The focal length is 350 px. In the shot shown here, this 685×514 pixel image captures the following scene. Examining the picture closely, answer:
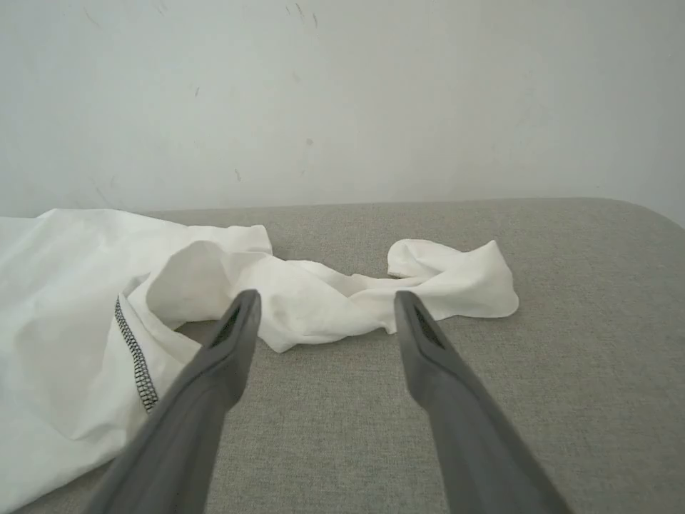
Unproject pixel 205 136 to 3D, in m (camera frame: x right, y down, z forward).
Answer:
(-0.206, -0.180, 0.517)

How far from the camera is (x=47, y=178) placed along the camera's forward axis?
584mm

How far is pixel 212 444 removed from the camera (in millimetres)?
70

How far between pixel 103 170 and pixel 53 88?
0.133m

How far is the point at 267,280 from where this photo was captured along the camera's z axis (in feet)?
0.777

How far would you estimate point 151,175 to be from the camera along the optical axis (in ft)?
1.854

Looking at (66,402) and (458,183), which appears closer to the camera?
(66,402)

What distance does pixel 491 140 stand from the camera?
0.487 meters

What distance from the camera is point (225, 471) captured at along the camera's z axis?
18.2 cm

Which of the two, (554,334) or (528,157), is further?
(528,157)

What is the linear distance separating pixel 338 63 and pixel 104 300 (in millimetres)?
380

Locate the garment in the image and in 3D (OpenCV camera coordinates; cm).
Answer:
(17, 335), at (-19.3, 4.7, 19.6)

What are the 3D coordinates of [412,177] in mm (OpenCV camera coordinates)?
(102, -118, 530)

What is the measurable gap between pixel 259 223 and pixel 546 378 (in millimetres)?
301

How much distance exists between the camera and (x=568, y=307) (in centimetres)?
26.7

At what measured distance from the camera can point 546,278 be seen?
0.296 m

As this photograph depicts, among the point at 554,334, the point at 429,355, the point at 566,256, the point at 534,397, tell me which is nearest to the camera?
the point at 429,355

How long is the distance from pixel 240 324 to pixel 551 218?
386 millimetres
